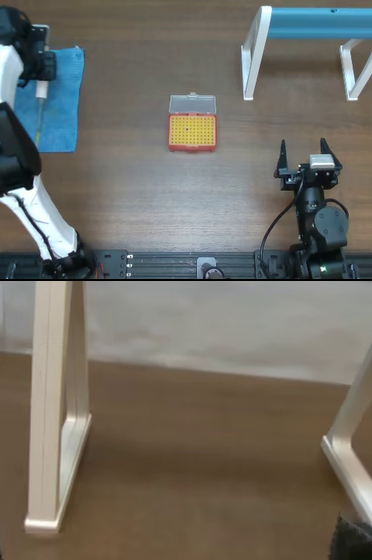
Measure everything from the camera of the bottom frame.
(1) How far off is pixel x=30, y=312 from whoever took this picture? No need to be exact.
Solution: 59 cm.
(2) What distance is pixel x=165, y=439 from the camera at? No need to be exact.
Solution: 48 cm.
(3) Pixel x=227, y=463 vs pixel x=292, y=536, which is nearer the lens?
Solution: Pixel x=292, y=536.
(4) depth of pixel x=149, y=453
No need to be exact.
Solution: 45 cm.
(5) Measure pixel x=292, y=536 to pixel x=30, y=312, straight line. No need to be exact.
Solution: 45 cm.
